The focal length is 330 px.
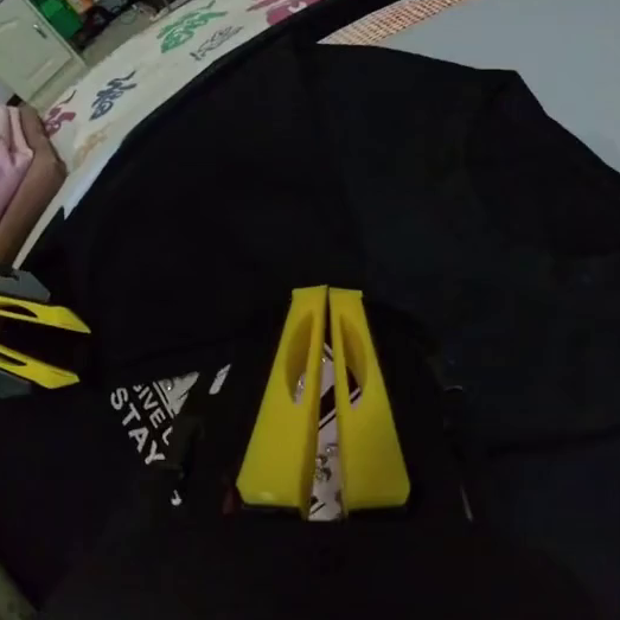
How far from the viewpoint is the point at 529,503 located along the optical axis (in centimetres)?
12.4

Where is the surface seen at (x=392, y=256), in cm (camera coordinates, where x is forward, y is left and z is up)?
(17.9, -4.6, 2.9)

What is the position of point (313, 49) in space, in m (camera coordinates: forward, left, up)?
(0.247, 0.000, 0.234)

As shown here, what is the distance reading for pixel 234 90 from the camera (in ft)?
0.80

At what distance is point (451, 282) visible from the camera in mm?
166

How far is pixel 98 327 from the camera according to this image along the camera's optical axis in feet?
0.73

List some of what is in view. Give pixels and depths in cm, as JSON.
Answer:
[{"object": "t-shirt", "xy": [496, 254], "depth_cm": 16.2}]

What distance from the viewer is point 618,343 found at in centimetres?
12.9

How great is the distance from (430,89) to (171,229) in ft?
0.69

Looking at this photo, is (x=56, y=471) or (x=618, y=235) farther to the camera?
(x=56, y=471)

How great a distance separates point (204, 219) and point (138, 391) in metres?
0.12

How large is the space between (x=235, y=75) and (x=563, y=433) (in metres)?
0.35

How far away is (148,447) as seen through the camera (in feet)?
0.63

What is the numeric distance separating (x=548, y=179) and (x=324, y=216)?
14.3 cm

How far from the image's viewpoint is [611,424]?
120 mm

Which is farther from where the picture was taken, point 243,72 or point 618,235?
point 243,72

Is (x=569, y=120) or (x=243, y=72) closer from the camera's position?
(x=569, y=120)

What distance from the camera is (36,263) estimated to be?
0.27 metres
